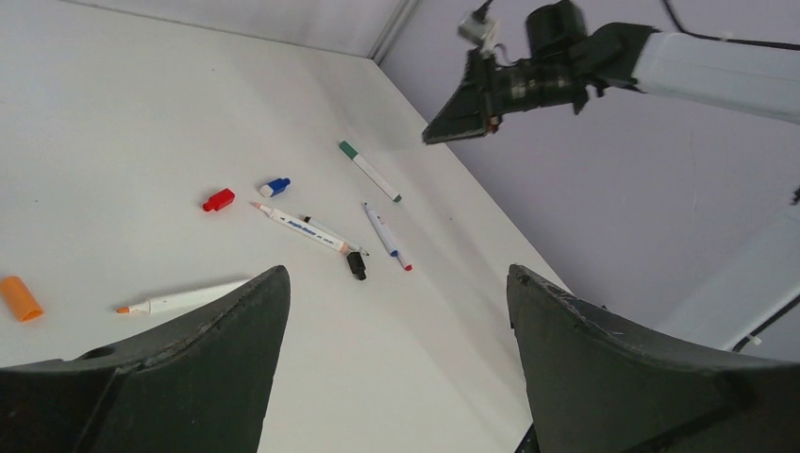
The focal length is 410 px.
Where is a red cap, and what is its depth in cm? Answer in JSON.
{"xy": [221, 198], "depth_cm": 40.4}
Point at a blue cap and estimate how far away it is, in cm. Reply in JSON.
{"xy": [278, 184], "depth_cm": 46.5}
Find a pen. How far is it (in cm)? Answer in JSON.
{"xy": [384, 233], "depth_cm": 52.5}
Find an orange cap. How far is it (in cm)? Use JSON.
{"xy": [21, 301], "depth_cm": 26.4}
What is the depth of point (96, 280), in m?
0.30
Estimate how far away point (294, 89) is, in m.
0.64
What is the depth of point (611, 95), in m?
0.69
